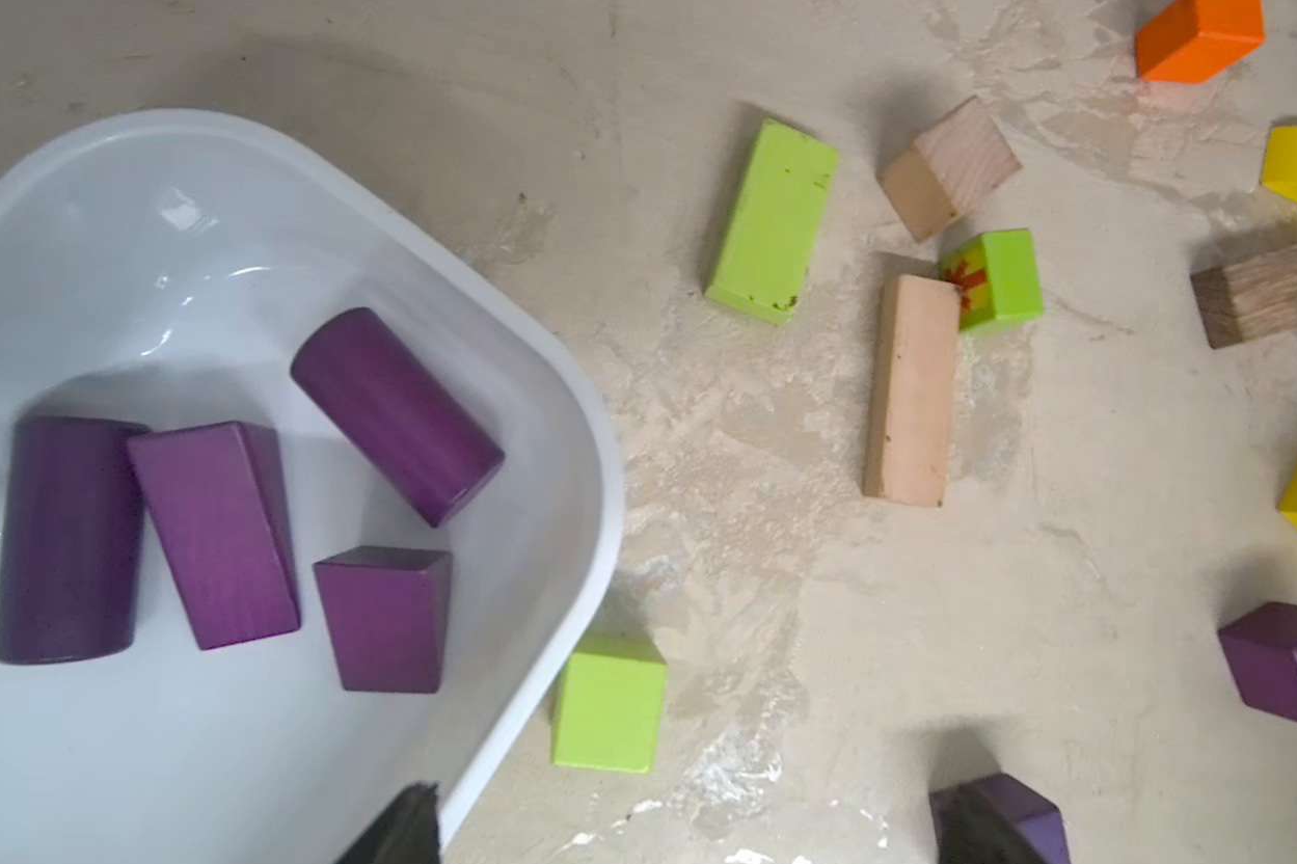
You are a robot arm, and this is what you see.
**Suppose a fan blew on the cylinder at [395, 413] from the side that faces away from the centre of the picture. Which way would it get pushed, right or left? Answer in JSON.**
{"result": "right"}

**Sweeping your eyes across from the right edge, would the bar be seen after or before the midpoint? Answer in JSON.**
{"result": "after"}

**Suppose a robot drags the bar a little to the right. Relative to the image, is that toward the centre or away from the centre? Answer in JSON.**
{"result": "toward the centre"}

